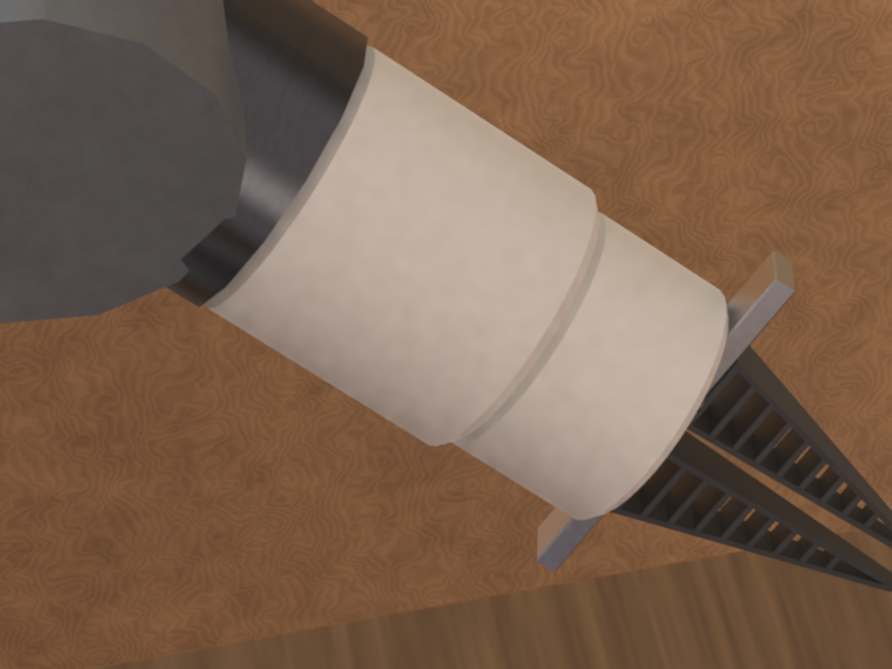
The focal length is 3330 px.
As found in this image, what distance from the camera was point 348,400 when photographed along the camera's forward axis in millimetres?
1383

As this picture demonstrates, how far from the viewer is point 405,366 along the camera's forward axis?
763mm

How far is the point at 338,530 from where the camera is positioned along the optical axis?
1.45m

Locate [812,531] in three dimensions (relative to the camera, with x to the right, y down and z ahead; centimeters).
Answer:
(9.0, 4.8, 81.8)

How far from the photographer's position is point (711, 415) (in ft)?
2.64

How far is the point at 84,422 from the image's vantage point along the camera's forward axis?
53.55 inches

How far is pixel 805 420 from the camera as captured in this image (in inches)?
31.74

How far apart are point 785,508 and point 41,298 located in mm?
192

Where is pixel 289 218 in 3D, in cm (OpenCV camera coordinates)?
(-3.5, -2.6, 74.6)

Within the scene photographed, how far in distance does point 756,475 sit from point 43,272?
768 mm

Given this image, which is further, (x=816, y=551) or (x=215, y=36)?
(x=816, y=551)

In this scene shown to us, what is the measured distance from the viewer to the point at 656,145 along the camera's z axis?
130.1cm

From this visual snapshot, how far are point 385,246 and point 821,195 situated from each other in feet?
2.02

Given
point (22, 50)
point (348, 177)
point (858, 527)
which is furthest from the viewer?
point (858, 527)

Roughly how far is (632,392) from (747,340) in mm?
35

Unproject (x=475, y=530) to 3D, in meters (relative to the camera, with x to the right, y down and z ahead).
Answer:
(0.013, 0.086, 1.470)

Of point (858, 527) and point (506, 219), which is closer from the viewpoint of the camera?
point (506, 219)

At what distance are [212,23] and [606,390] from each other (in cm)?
12.7

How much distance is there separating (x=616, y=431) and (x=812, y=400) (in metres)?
0.69

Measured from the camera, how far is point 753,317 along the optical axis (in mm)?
784

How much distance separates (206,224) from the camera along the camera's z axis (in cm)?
74.4

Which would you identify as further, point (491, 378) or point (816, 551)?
point (816, 551)

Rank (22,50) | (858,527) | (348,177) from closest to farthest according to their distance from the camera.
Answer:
(22,50) < (348,177) < (858,527)
